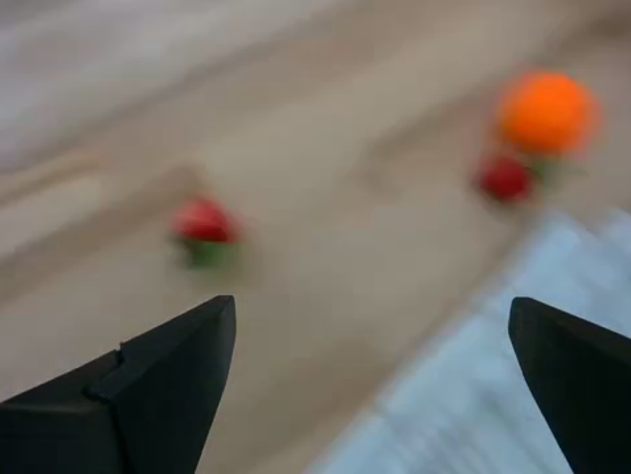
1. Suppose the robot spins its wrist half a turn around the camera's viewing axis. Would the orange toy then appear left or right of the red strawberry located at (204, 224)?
Left
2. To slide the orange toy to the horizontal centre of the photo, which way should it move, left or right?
Left
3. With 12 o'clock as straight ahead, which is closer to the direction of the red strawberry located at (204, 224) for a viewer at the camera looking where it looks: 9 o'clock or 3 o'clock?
9 o'clock
